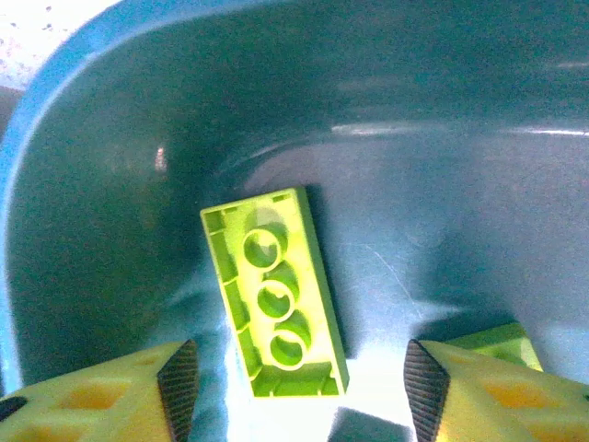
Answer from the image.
> Which way must the camera pan, left or right, for the teal tray at (92, 203) to leave the frame without ever passing the middle? Return JSON.
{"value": "right"}
> Which image half, right or left, should the arm drop a lid in so it is on the other side from the part of the teal tray at (92, 203)? Return JSON.
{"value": "right"}
